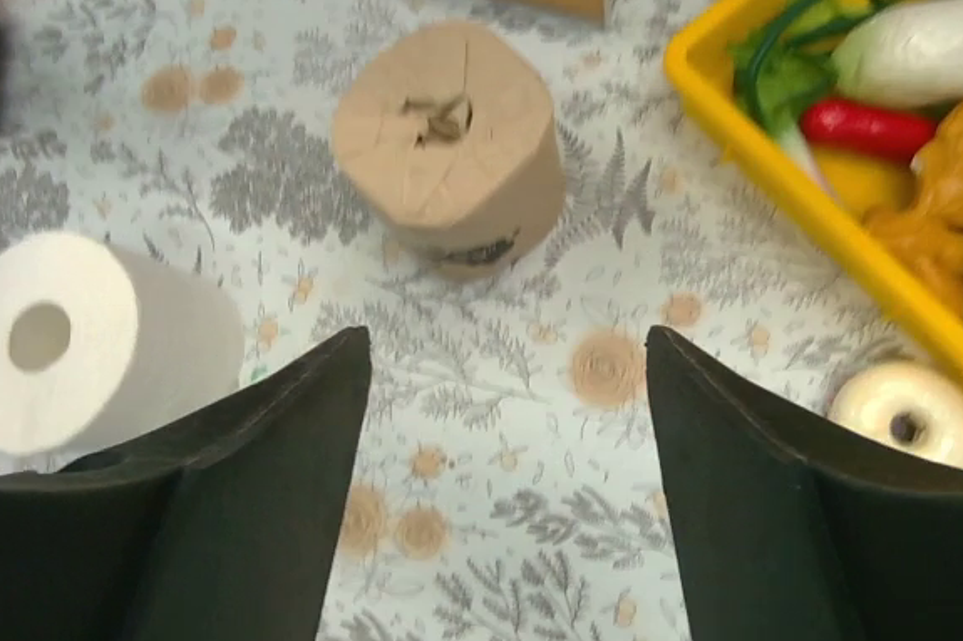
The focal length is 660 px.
In this photo, the way the tan-wrapped roll at 442,134 must go, left or right, to reach the white roll at 104,343 is left.
the on-screen vertical direction for getting the tan-wrapped roll at 442,134 to the white roll at 104,343 is down
